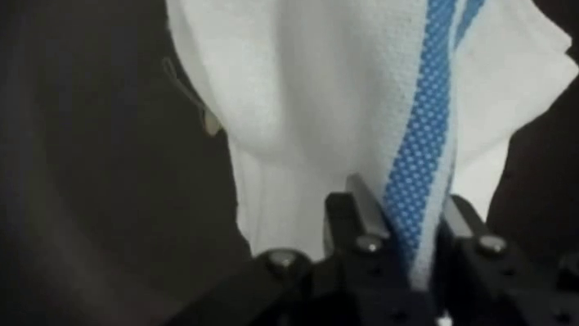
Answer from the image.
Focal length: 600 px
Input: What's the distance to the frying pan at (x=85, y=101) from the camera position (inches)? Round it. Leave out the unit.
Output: 11
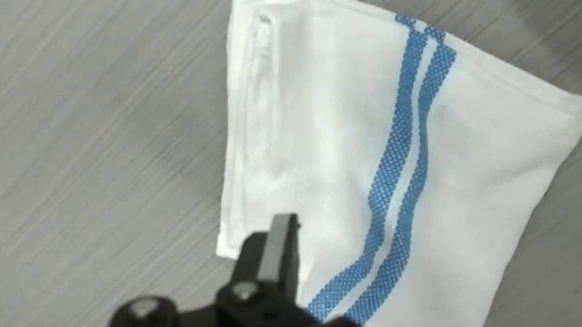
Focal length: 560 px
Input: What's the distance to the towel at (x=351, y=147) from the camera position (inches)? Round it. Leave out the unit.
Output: 10
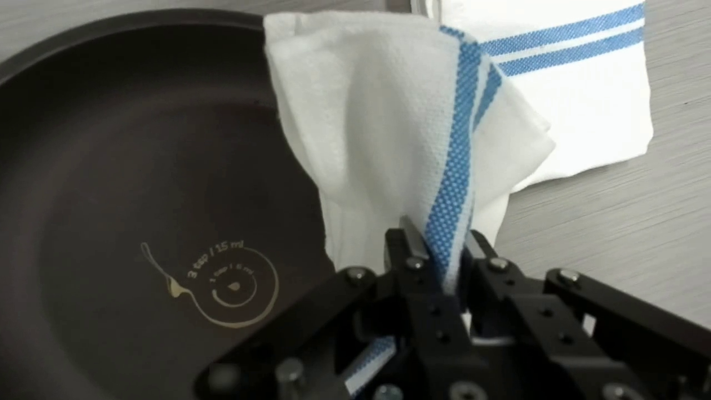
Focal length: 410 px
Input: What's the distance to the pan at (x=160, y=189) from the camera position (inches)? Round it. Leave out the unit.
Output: 10
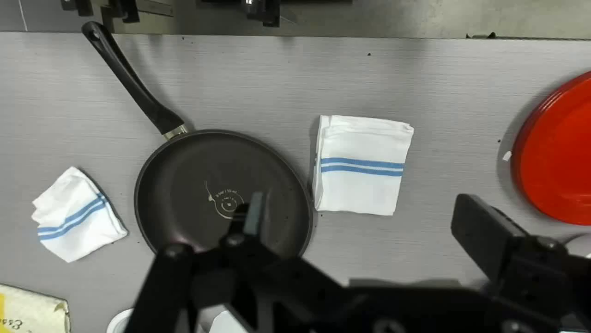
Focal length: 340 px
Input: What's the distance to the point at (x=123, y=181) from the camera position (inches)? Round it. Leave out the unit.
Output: 25
